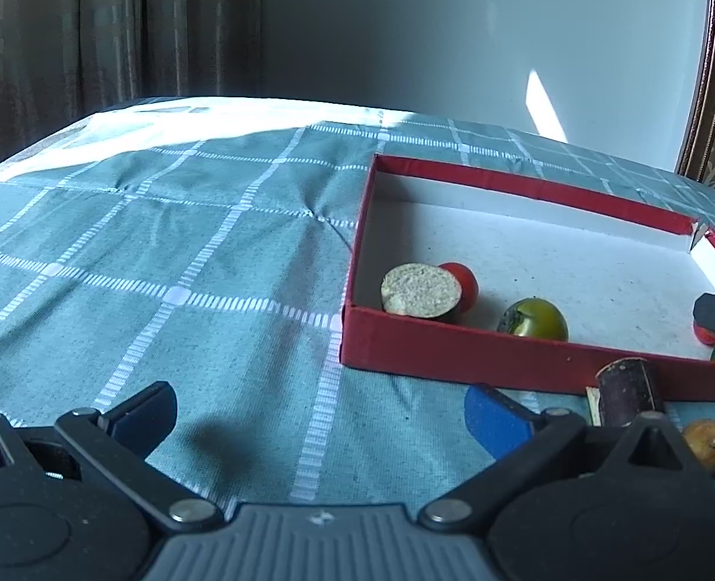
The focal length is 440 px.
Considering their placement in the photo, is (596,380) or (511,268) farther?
(511,268)

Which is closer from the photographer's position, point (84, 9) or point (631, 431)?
point (631, 431)

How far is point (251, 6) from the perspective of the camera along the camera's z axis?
3.391 ft

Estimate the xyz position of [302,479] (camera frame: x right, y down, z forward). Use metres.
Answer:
(-0.018, 0.065, 0.140)

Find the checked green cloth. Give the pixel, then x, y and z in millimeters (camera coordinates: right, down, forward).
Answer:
(98, 259), at (-154, -18, 229)

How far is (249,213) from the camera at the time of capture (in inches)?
11.32

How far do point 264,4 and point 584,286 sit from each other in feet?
3.97

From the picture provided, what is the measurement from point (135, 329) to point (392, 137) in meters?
0.36

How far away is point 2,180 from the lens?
12.19 inches

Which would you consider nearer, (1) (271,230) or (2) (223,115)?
(1) (271,230)

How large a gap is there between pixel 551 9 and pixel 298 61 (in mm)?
711

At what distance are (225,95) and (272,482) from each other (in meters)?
1.19

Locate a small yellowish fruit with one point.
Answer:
(706, 438)

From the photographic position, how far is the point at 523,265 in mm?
268

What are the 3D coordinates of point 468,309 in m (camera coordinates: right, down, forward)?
(0.055, 0.010, 0.213)

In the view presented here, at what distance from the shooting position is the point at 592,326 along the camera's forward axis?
0.23 metres

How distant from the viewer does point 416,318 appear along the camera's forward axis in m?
0.17

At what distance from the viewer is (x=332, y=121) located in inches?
19.20

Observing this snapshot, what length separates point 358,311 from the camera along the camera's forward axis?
6.55 inches
